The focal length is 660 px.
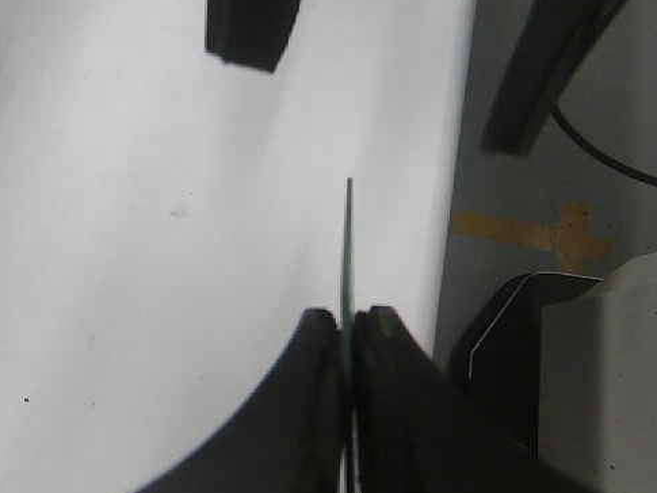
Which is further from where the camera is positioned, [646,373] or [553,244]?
[553,244]

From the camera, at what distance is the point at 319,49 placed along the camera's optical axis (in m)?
0.31

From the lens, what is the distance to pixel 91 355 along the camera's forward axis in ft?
0.86

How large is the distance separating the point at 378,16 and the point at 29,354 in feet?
0.69

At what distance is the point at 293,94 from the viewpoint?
29.9 cm

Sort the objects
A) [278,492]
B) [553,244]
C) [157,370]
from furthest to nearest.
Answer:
[553,244] → [157,370] → [278,492]

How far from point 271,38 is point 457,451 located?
0.09 m

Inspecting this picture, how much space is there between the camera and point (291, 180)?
0.931 ft

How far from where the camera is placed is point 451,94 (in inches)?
11.68

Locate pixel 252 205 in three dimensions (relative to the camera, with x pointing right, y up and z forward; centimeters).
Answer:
(-3.2, 1.7, 28.0)

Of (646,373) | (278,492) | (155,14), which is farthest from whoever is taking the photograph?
(646,373)

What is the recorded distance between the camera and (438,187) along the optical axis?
0.28 meters

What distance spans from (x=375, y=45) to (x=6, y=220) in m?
0.18

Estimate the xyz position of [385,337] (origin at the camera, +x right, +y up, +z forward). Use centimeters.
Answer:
(0.9, -1.5, 11.1)

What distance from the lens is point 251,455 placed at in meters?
0.07

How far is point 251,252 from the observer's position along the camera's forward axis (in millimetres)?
273

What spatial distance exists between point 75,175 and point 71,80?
0.05 meters

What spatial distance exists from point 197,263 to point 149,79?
9.4 cm

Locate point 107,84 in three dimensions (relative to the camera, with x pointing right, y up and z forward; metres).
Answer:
(-0.101, 0.074, 0.304)

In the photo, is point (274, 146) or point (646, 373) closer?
point (274, 146)

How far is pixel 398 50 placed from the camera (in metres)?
0.30

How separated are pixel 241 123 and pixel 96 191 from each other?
0.07 meters

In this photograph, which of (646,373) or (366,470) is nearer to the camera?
(366,470)
